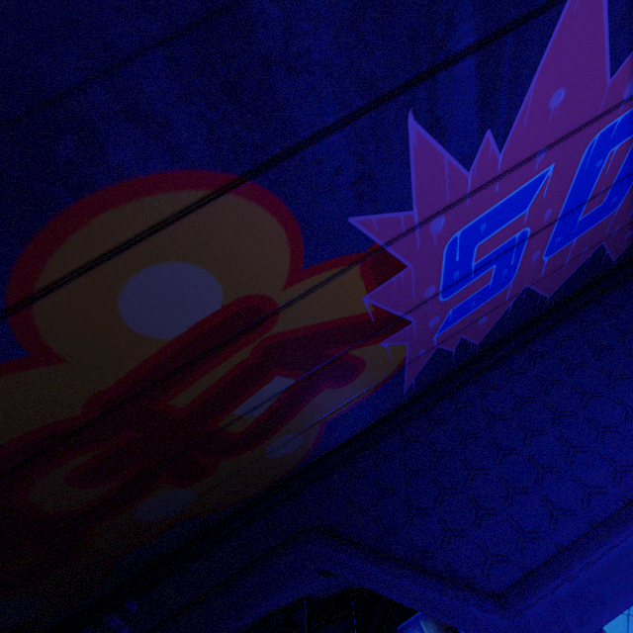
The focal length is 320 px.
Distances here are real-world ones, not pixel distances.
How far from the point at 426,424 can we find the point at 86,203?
4.09 m

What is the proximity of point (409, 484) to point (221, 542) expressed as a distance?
97.7 inches

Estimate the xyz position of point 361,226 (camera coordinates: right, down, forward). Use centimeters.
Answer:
(29, -57, 203)

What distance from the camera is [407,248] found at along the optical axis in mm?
2348

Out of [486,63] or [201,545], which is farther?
[201,545]

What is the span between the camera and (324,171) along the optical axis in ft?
5.54

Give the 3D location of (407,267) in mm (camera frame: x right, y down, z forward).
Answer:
(718, -384, 2482)

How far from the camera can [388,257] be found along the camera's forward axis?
7.60 ft

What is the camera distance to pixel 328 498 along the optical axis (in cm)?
391

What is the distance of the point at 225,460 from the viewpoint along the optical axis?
3123 millimetres

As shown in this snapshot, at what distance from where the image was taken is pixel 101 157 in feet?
4.11

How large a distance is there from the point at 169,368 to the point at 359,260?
1467mm

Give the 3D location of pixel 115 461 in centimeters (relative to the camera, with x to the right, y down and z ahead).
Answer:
(-154, 111, 243)

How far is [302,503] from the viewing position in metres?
3.97

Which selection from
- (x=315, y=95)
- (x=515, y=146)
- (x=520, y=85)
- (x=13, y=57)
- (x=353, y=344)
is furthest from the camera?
(x=353, y=344)

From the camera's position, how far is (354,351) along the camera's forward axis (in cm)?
290

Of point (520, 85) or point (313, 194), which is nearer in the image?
point (313, 194)

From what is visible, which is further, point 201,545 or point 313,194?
point 201,545

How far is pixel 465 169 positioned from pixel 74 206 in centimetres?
221

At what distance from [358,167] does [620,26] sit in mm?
1873

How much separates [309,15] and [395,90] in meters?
0.54

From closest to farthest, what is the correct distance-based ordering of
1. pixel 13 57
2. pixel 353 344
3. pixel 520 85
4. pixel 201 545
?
pixel 13 57 < pixel 520 85 < pixel 353 344 < pixel 201 545

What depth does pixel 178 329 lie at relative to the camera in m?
1.92
